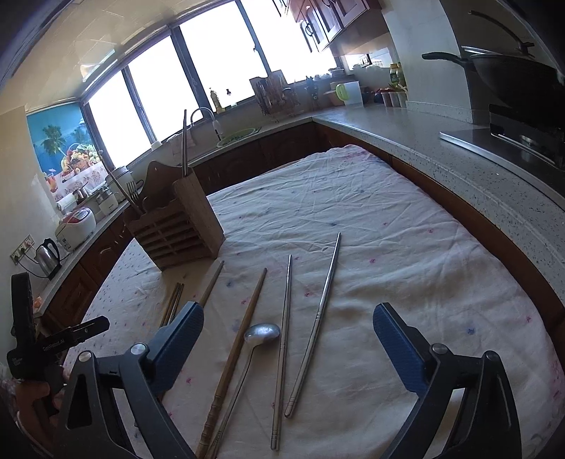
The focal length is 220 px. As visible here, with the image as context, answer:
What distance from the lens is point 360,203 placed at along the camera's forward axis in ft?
1.079

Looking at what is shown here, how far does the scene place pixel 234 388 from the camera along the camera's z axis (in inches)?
6.28

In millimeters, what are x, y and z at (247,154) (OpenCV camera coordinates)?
(-250, -557, 1281)

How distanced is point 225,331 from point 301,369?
99mm

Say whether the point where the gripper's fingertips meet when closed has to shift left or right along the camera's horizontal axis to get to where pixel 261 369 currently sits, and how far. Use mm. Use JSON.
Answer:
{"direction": "left", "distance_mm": 24}

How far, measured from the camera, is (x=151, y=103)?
1545 mm

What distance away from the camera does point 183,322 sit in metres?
0.086

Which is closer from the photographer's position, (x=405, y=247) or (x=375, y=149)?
(x=405, y=247)

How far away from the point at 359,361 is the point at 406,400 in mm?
53

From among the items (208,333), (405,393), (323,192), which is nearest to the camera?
(405,393)

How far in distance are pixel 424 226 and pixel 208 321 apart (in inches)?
11.57

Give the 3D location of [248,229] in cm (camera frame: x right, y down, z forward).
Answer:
(-6.7, -2.2, 37.8)

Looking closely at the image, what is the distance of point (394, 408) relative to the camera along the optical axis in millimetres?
107

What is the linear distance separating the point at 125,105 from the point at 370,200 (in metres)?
2.568

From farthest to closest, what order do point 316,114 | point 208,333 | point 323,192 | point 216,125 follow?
point 216,125
point 316,114
point 323,192
point 208,333

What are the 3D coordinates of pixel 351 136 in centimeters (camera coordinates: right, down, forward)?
(20.6, -33.7, 61.3)

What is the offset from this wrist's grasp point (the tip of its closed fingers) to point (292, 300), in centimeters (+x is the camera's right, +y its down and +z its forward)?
(0.5, 2.6, 9.6)

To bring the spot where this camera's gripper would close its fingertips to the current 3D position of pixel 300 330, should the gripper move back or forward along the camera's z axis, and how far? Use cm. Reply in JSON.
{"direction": "forward", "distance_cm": 6.4}

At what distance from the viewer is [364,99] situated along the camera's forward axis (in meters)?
1.141

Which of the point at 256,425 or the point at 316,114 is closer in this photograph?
the point at 256,425

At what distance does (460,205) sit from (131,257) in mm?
738

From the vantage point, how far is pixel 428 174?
0.282 m

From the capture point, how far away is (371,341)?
0.159 m

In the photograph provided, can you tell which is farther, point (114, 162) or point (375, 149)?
point (114, 162)

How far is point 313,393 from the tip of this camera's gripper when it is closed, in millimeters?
85

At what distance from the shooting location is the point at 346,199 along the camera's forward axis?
0.349 meters

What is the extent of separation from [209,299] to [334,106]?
1.638 meters
